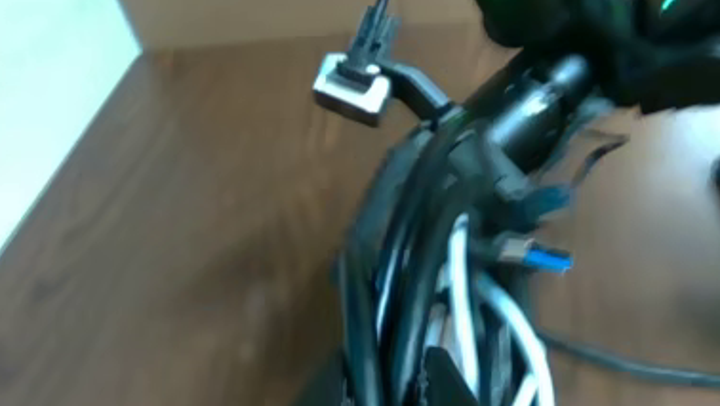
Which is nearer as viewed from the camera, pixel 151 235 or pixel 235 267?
pixel 235 267

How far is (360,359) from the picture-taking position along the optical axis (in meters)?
0.09

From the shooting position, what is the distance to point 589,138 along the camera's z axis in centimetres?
65.4

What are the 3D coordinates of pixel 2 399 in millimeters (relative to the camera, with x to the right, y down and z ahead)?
(-300, 164, 544)

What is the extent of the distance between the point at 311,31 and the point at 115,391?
578mm

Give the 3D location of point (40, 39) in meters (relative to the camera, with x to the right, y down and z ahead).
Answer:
(-0.392, -0.202, 0.767)

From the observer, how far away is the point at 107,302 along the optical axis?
60.5cm

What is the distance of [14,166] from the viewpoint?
0.71m

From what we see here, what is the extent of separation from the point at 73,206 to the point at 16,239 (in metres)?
0.07

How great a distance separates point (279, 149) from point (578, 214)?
1.141ft

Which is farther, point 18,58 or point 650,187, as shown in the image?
point 18,58

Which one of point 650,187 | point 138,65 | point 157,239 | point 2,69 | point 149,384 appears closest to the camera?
point 149,384

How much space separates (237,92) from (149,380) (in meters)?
0.43

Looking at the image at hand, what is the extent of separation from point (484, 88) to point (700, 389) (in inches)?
11.15

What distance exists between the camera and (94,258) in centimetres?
65.1

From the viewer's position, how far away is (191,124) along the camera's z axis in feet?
2.64

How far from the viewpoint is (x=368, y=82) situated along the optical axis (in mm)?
333

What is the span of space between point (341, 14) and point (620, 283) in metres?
0.56

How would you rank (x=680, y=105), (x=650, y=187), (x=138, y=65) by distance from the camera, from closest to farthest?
(x=680, y=105) < (x=650, y=187) < (x=138, y=65)

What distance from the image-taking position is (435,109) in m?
0.33

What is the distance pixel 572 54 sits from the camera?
322 millimetres

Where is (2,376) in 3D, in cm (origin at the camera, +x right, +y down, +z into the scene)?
(-31.0, 15.0, 56.0)

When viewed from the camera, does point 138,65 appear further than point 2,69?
Yes
